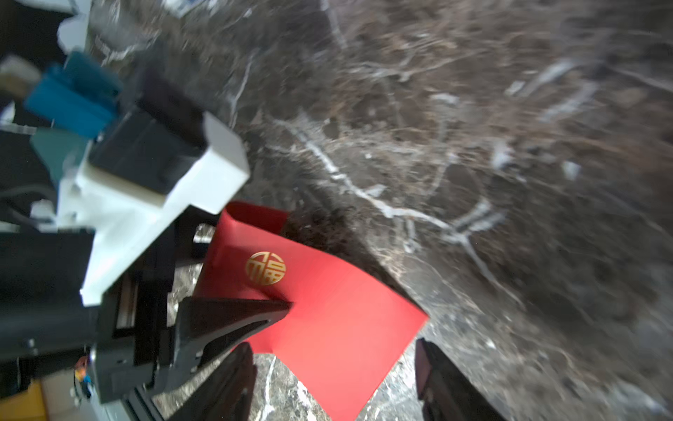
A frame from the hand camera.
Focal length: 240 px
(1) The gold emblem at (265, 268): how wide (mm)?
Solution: about 25 mm
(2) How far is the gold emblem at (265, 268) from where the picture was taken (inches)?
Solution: about 6.2 in
